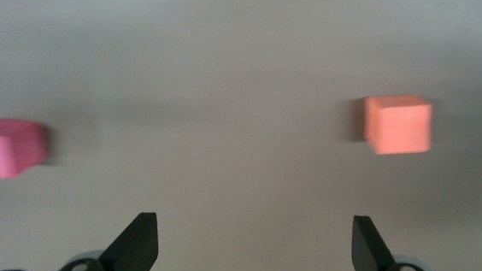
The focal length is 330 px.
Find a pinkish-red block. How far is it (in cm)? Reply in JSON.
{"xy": [23, 147], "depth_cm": 44.5}
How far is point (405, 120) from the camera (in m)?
0.403
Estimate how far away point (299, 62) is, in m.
0.440
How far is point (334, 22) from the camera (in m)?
0.424
